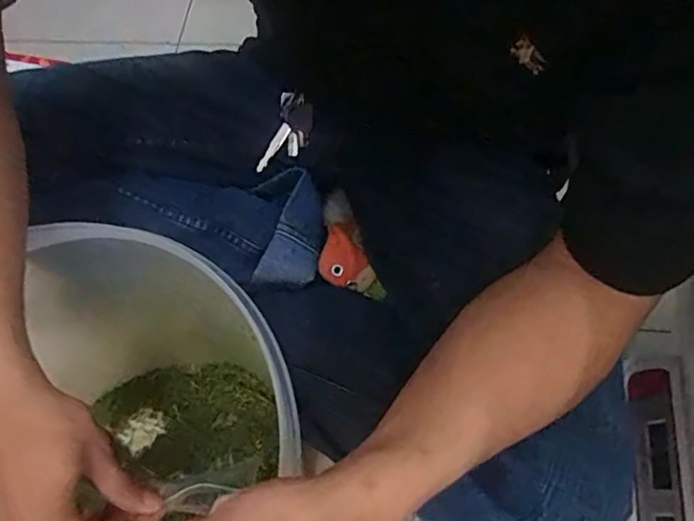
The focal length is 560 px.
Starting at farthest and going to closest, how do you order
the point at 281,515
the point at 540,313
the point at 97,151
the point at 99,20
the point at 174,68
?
1. the point at 99,20
2. the point at 174,68
3. the point at 97,151
4. the point at 540,313
5. the point at 281,515

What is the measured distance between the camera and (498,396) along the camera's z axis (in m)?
0.29

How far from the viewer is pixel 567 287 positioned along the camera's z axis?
13.10 inches

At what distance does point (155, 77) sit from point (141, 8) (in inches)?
17.05

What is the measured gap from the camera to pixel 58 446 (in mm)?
329

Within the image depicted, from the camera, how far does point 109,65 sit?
0.52 meters

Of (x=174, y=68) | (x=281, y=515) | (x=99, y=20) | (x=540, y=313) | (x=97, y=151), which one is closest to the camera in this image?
(x=281, y=515)

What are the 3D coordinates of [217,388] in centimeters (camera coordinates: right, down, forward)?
(-12.9, 12.7, 56.2)

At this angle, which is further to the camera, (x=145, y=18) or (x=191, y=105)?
(x=145, y=18)

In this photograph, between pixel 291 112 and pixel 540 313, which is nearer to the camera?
pixel 540 313

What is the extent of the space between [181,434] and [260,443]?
3.73 inches

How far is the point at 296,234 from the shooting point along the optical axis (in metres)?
0.51

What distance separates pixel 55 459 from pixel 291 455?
14.2 centimetres

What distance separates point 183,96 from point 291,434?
351mm

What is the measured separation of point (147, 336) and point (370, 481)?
16.02 inches

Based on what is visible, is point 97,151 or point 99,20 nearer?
point 97,151

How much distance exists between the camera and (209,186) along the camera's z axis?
51.1 centimetres

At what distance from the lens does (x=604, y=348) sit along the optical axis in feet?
1.05

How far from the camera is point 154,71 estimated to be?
0.53 meters

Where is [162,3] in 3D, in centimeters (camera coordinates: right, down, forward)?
(-29.3, -40.8, 89.4)

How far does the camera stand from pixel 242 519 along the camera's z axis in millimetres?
212

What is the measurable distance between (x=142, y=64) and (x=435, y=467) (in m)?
0.45

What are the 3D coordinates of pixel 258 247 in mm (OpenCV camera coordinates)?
(-80, -12, 512)
